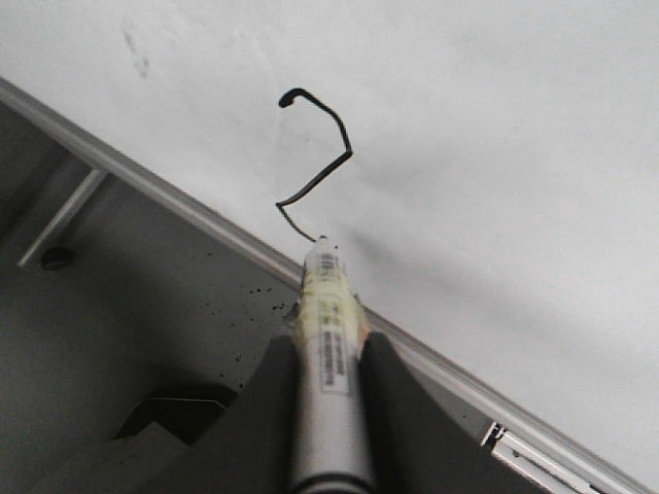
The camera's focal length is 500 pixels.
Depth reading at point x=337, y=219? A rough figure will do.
~260 millimetres.

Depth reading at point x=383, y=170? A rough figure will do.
~225 millimetres.

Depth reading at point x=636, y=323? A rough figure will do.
~203 millimetres.

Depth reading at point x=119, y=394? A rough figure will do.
~1192 millimetres.

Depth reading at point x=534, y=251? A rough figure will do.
~208 millimetres.

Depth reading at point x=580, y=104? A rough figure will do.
~166 millimetres.

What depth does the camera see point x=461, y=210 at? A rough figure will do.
~216 millimetres.

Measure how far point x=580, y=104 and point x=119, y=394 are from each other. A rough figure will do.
~1249 millimetres.

